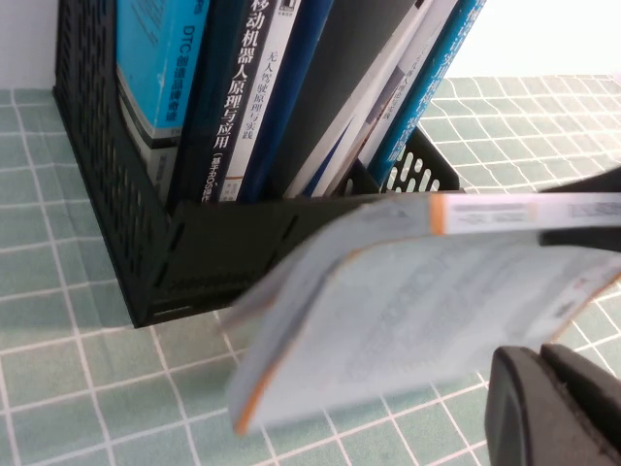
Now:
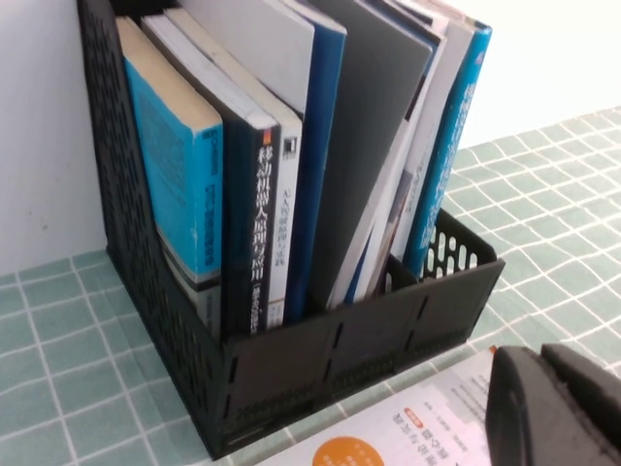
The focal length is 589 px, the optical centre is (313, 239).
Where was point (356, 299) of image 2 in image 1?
[315, 195]
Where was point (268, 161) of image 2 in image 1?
[262, 11]
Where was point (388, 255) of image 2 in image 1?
[355, 159]
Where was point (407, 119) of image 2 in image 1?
[417, 6]
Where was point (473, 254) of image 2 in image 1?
[436, 180]
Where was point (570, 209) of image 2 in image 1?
[530, 162]
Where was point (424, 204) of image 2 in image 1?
[404, 114]
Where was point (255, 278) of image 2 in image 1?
[218, 146]
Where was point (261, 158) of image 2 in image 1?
[255, 5]
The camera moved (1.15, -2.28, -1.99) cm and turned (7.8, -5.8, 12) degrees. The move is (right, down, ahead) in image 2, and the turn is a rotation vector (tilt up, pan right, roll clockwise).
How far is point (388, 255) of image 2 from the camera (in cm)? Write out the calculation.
Match in image 1: (355, 159)
Lens distortion: small
With the camera's turn undone = (355, 159) rotated by (-7.8, 5.8, -12) degrees = (405, 226)
Shift in y = 226 − 255 = -29 px
Pixels from centre = 226 − 239 = -13 px
Depth = (focal length × move down − pixels from centre × move ahead) ÷ shift = (589 × (-2.28) − (-13) × (-1.99)) ÷ (-29) = (-1342.92 − 25.87) ÷ (-29) = -1368.79 ÷ (-29) = 47.2 cm
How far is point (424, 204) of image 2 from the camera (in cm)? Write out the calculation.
Match in image 1: (404, 114)
Lens distortion: small
With the camera's turn undone = (404, 114) rotated by (-7.8, 5.8, -12) degrees = (443, 172)
Shift in y = 172 − 204 = -32 px
Pixels from centre = 172 − 239 = -67 px
Depth = (focal length × move down − pixels from centre × move ahead) ÷ shift = (589 × (-2.28) − (-67) × (-1.99)) ÷ (-32) = (-1342.92 − 133.33) ÷ (-32) = -1476.25 ÷ (-32) = 46.1 cm
